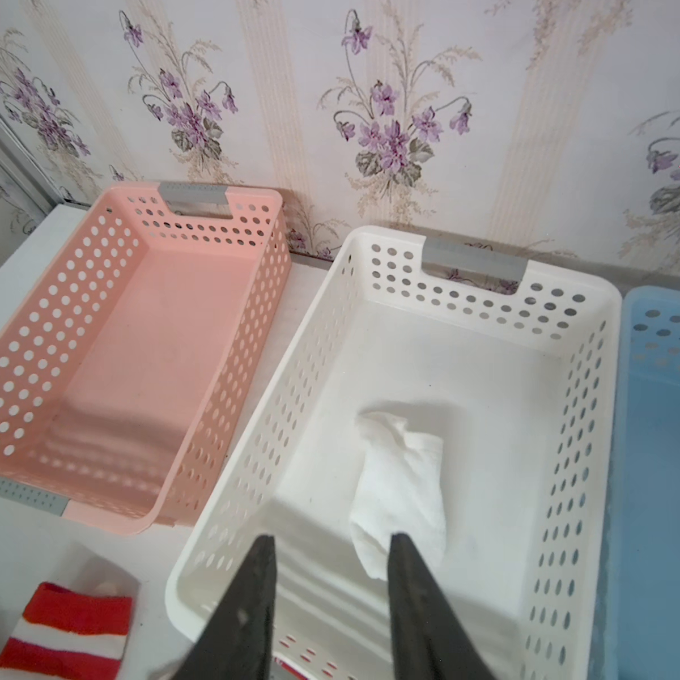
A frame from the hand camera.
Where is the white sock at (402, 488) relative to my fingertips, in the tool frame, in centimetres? 5.2 right / 11.9 down / 13.2 forward
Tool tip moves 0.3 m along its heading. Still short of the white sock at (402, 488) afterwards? no
